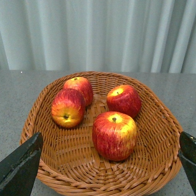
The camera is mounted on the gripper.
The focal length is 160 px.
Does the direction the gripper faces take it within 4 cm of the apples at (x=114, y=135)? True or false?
False.
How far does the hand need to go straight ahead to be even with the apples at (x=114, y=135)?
3.7 in along the approach axis.
